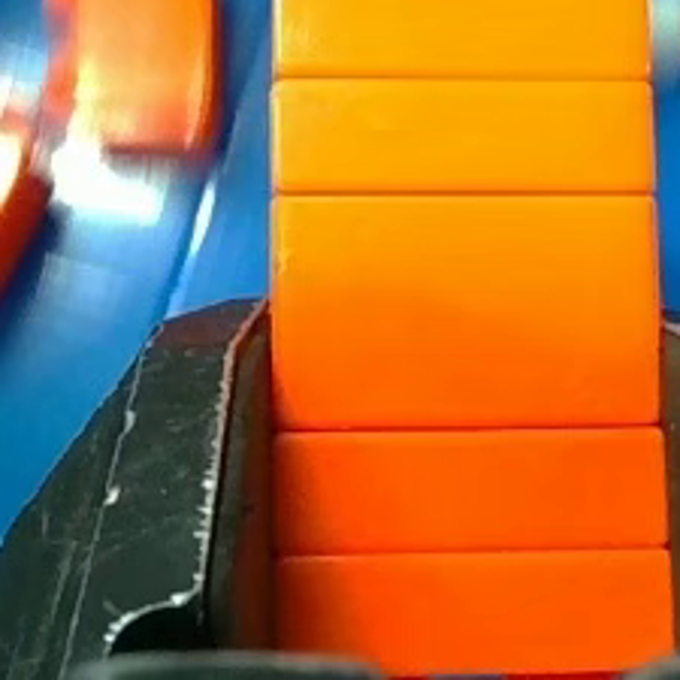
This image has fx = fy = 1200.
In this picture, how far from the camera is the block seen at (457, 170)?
9.7 cm
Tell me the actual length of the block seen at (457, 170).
3.2 cm
